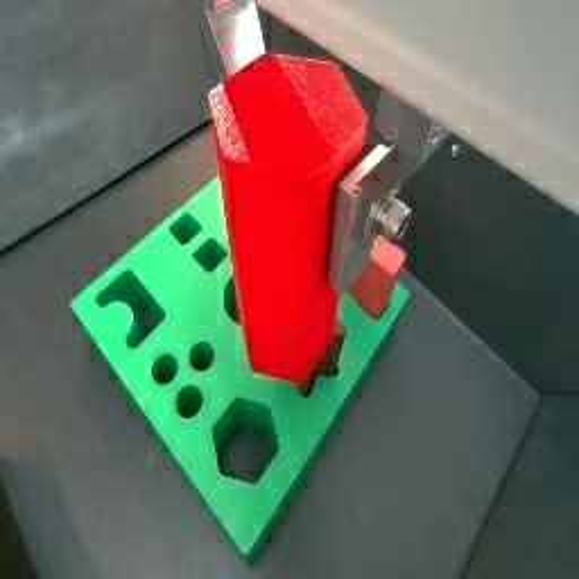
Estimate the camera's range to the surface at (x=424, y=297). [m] 0.408 metres.
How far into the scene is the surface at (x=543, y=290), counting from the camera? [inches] 12.9 inches.
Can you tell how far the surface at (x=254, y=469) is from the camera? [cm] 30.7 centimetres.
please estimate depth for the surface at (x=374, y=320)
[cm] 33.1 centimetres.
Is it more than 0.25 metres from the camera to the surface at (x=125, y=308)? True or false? True.
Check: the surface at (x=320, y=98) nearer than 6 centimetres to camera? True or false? False.
